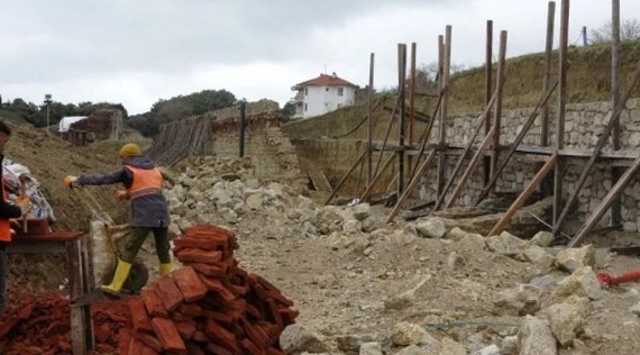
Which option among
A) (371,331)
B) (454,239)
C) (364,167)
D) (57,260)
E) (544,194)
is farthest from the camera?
(364,167)

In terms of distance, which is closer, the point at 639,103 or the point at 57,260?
the point at 57,260

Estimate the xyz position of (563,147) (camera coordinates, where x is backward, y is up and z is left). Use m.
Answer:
(-11.97, 0.48, -3.88)

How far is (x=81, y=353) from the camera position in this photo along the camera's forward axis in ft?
18.5

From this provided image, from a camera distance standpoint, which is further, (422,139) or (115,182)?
(422,139)

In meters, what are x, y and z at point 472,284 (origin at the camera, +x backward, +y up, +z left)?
(-7.50, -1.08, -1.53)

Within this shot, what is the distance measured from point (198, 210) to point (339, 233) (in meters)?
3.46

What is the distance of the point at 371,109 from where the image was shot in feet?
65.0

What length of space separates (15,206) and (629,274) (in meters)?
6.03

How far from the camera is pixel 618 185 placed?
9862 millimetres

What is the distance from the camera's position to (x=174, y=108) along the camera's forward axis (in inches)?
2037

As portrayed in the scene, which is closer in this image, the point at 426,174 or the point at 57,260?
the point at 57,260

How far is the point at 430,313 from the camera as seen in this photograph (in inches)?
257

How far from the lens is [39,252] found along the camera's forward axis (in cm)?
577

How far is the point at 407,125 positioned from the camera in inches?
895

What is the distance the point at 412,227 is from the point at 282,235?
2471 mm

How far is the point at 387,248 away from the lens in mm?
10026

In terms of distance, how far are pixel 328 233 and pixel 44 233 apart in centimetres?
782

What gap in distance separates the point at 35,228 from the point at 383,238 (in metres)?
5.65

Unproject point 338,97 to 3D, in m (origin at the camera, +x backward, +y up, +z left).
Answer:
(-70.32, 7.63, -1.75)

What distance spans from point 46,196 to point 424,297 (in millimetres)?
5045

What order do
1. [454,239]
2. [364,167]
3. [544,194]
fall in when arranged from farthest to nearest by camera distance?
1. [364,167]
2. [544,194]
3. [454,239]

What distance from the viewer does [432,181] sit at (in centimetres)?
1881
